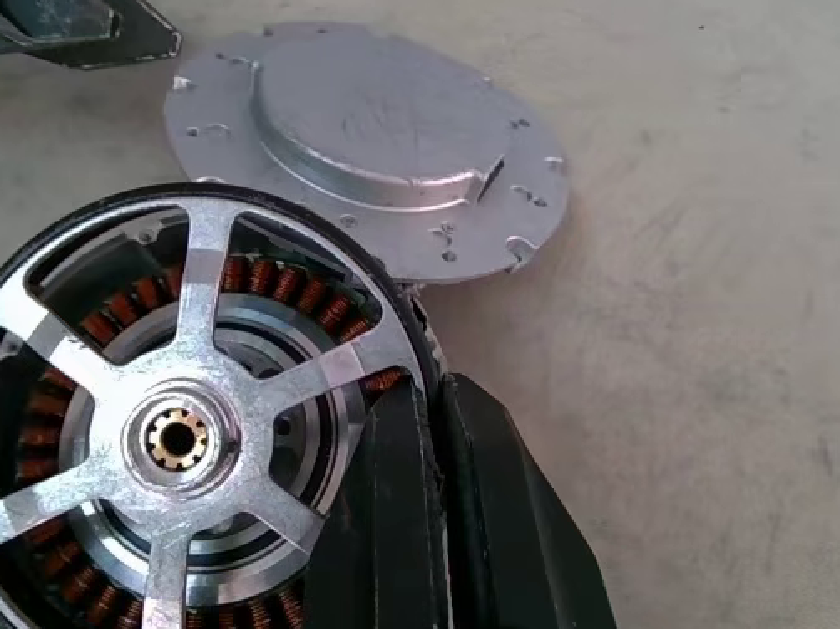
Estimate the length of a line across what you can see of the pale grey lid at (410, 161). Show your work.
Actual size ≈ 9.2 cm
Endpoints: (194, 55), (553, 232)
Size in the image = √((553 - 194)² + (232 - 55)²) = 400 px
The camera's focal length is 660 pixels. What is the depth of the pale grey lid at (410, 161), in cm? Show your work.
Distance = focal length · actual size / size in the image = 660 · 9.2 / 400 = 15.2 cm
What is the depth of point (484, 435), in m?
0.079
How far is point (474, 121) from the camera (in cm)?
15.1
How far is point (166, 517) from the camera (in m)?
0.089
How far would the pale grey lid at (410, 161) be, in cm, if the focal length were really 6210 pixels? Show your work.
Distance = focal length · actual size / size in the image = 6210 · 9.2 / 400 = 142.8 cm
